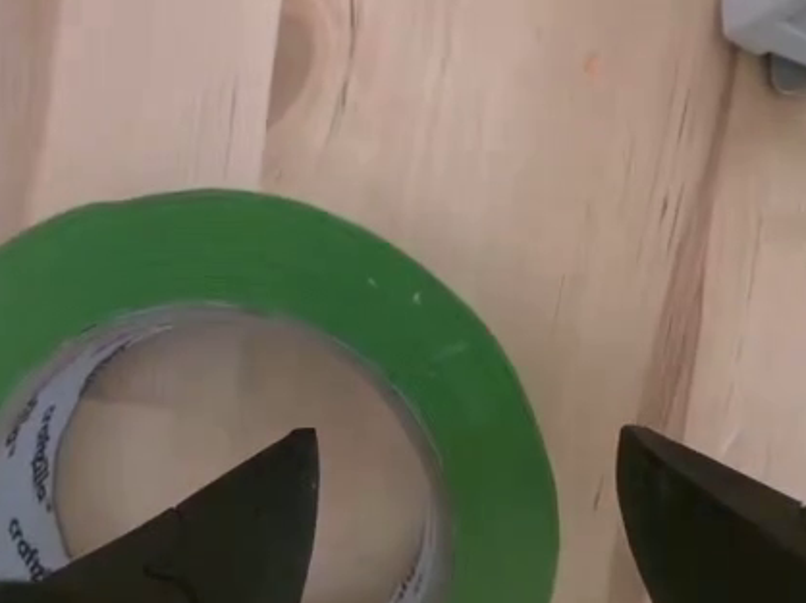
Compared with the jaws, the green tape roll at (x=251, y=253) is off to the left.
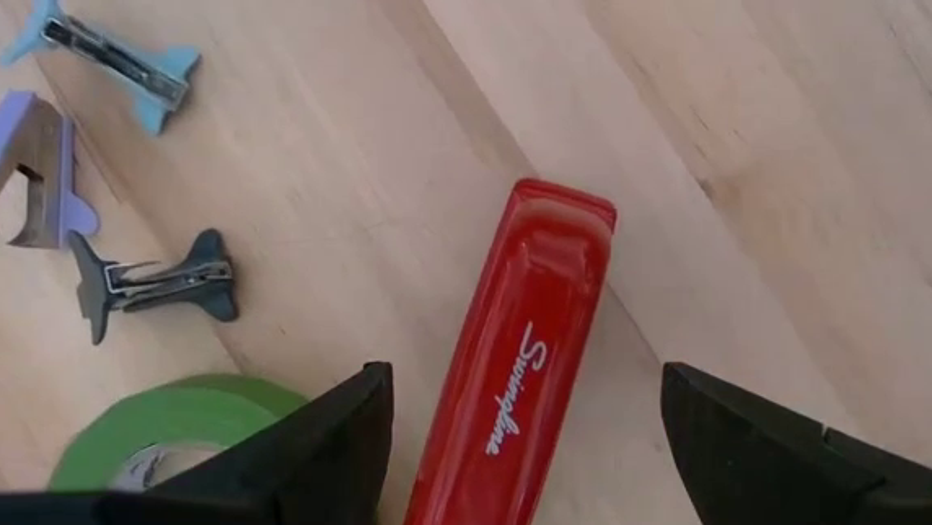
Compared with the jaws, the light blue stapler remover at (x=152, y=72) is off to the left.
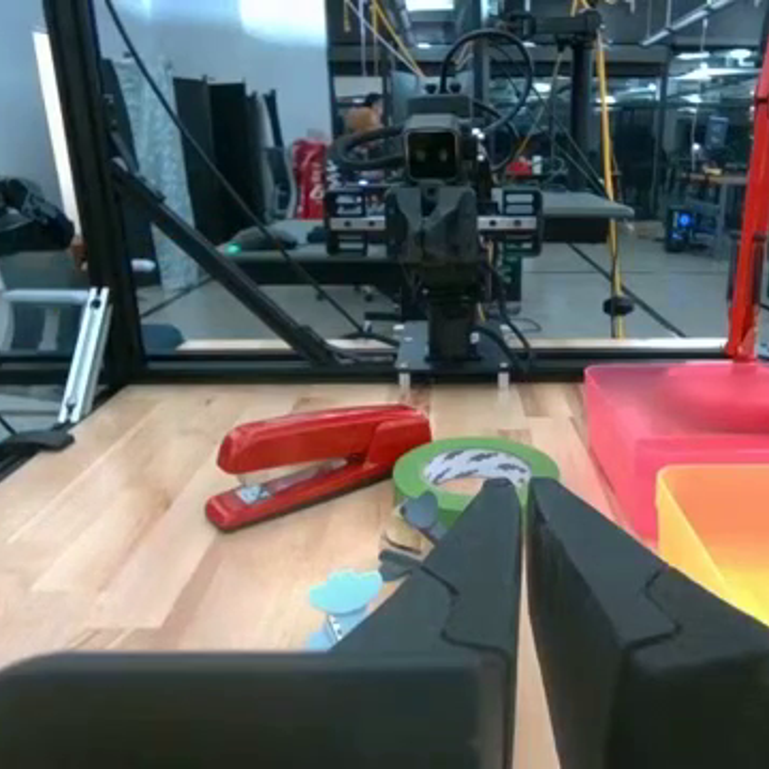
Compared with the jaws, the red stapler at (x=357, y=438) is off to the left.
